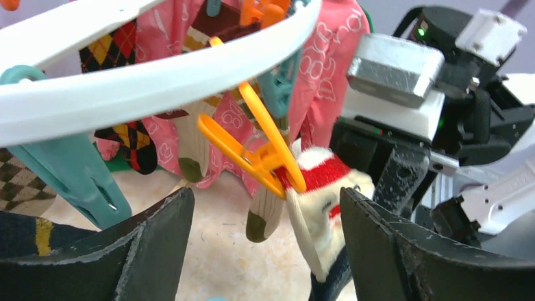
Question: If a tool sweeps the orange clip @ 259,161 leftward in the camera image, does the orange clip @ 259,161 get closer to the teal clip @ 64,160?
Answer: Yes

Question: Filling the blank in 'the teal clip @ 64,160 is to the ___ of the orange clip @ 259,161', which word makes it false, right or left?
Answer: Right

